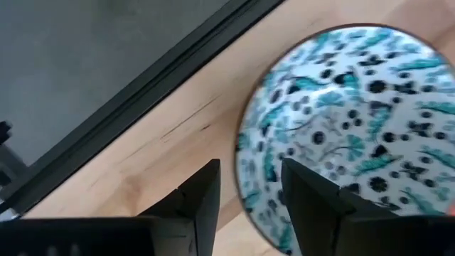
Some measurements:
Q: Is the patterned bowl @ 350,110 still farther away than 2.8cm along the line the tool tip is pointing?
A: Yes.
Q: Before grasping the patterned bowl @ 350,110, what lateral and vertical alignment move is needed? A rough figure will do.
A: Right: 7cm, up: 1cm.
